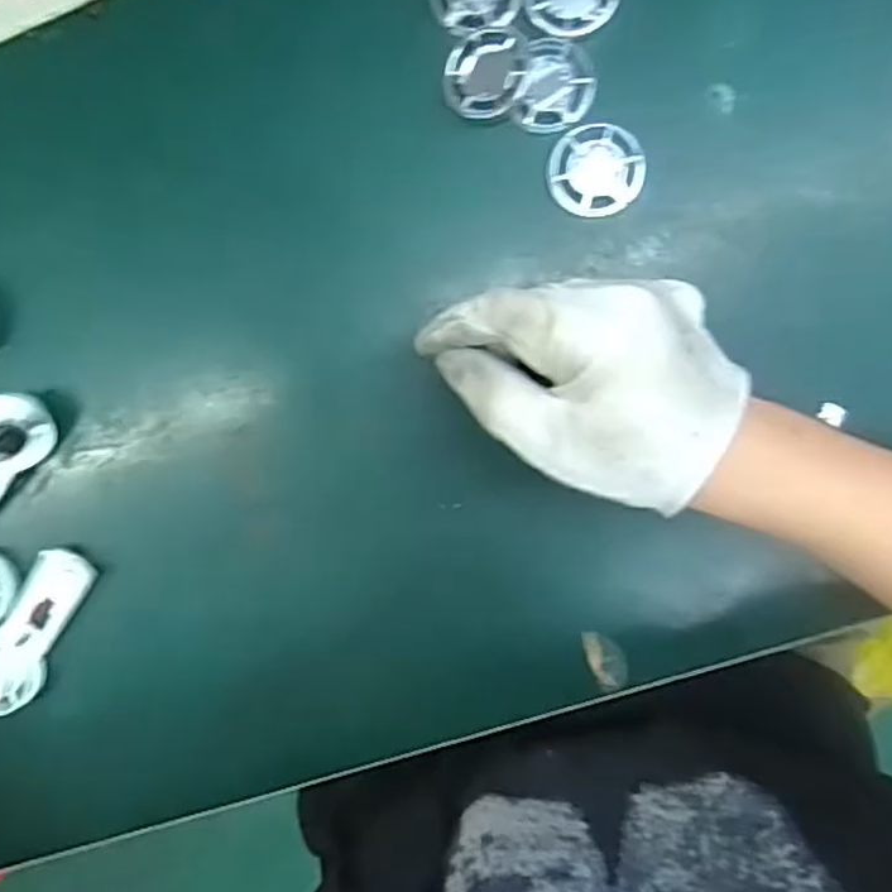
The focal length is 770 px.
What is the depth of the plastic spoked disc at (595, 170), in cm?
34.6
